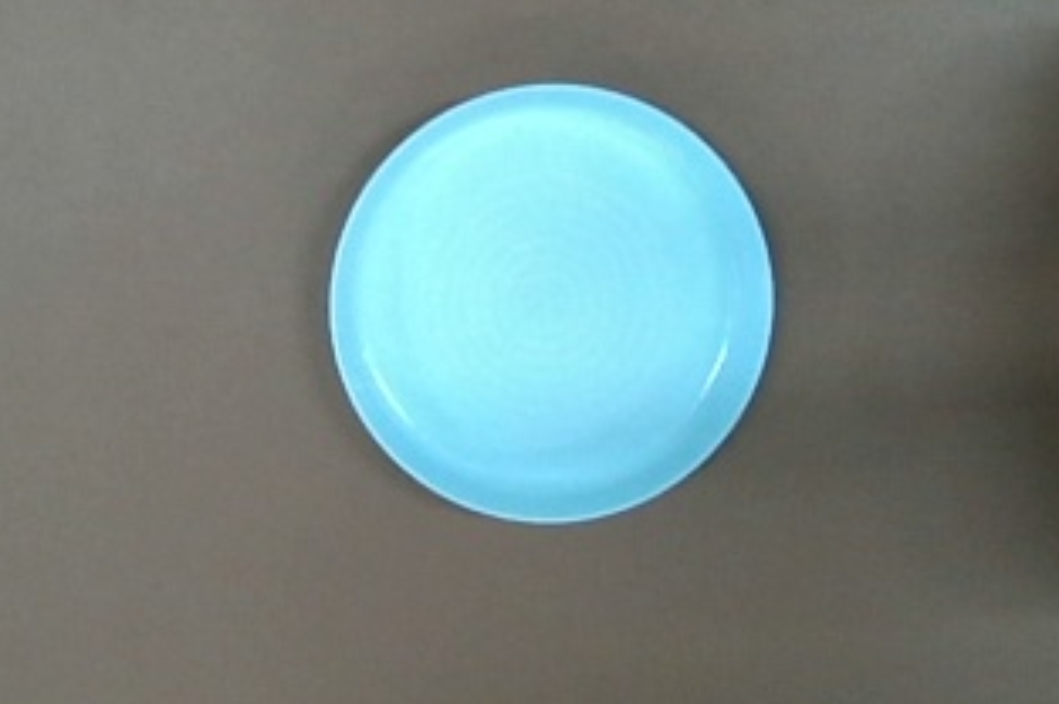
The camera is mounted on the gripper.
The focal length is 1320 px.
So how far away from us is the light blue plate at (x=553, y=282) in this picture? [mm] 563 millimetres
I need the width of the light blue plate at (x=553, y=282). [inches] 7.3 inches
